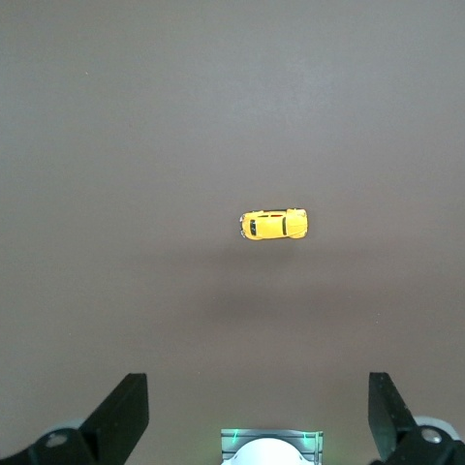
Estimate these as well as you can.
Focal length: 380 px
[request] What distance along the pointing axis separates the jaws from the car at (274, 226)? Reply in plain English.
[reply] Ignoring sideways offset, the car at (274, 226) is ahead of the fingertips along the gripper's pointing direction by 436 millimeters.
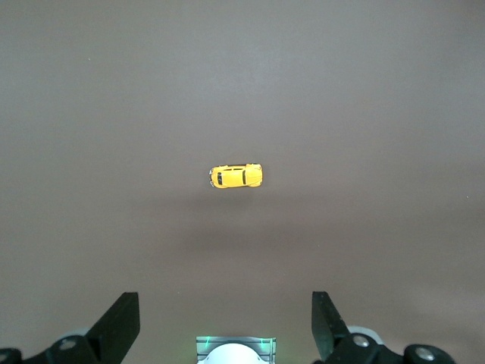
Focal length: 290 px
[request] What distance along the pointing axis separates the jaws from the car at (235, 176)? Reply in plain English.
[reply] Ignoring sideways offset, the car at (235, 176) is ahead of the fingertips along the gripper's pointing direction by 437 millimeters.
